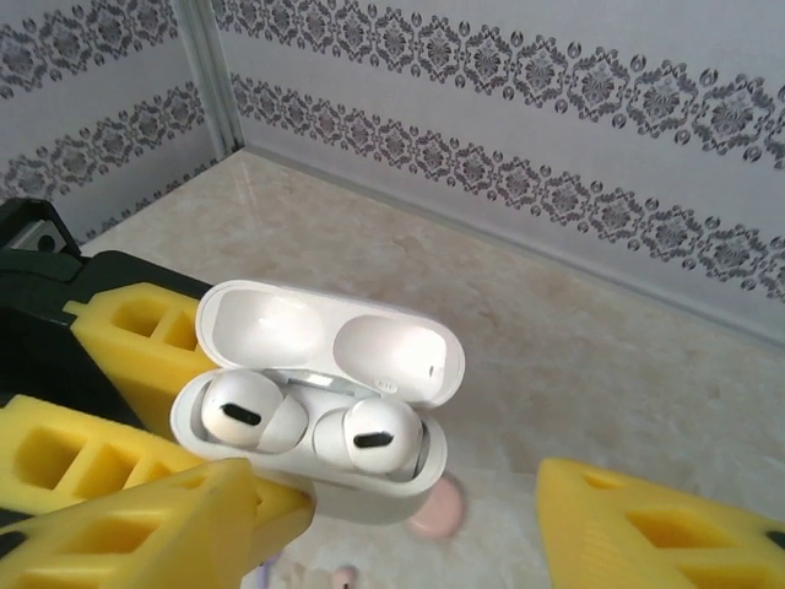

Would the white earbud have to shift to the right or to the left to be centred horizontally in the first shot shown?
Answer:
right
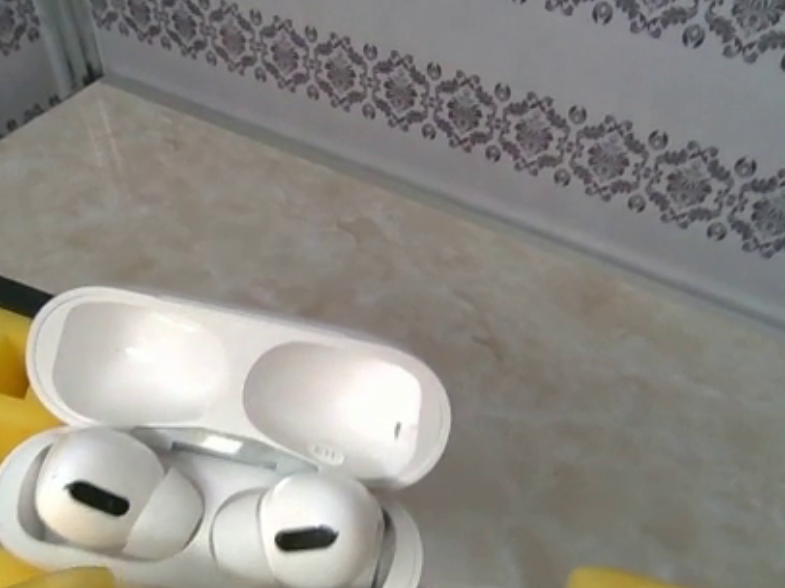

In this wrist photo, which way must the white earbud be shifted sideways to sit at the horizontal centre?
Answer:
right
